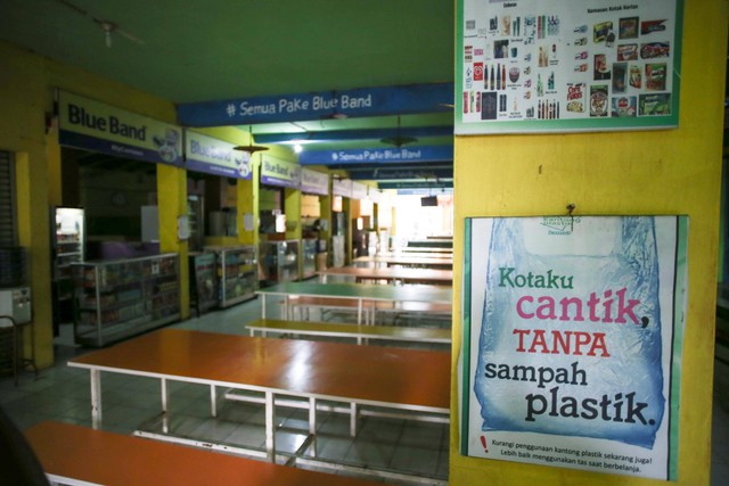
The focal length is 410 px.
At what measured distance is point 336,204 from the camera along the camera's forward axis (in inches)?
555

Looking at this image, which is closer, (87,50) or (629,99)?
(629,99)

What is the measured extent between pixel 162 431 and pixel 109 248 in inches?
245

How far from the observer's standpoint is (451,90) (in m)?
5.86

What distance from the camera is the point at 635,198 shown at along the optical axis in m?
1.18

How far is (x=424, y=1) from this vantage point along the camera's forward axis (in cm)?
358

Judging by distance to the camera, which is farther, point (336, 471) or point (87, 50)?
point (87, 50)

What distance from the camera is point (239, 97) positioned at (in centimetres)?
648

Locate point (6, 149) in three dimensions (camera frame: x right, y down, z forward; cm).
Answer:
(-382, -100, 441)

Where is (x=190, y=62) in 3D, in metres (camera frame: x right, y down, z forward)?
(-2.10, -2.19, 4.99)

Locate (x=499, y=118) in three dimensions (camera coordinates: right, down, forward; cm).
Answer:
(39, -36, 120)

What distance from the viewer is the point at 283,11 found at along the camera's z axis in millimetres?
3764

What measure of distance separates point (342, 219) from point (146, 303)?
9.43m

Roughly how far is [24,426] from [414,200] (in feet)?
73.5

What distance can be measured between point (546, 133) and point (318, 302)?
16.3 ft

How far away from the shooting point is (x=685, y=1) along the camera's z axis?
112 centimetres

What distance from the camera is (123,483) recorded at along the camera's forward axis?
1614mm

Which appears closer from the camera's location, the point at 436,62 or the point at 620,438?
the point at 620,438

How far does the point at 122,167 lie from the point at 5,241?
7.34 metres

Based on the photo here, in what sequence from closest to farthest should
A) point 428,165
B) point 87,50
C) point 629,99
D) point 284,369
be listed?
point 629,99 → point 284,369 → point 87,50 → point 428,165

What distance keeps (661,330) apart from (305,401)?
320cm

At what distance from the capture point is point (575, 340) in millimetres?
1203

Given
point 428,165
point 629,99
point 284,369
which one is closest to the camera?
point 629,99
